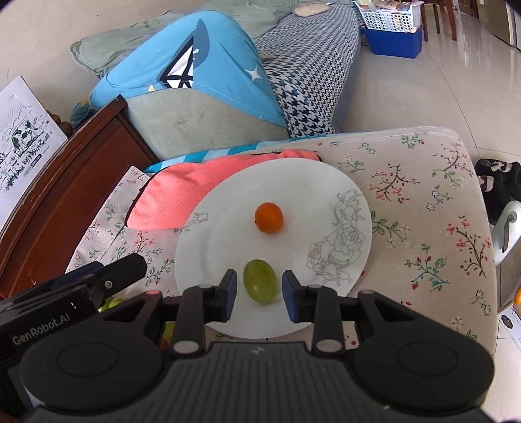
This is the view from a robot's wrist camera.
Input: If you scatter-plot the objects' pixel coordinates on matplotlib's default y-up axes without inverting them, which of the small orange fruit near 269,217 or the green grape near 260,285 is plotted lower?
Output: The small orange fruit
Input: Reading the image from its top edge downward, does the green grape near 260,285 come after the small orange fruit near 269,217?
Output: Yes
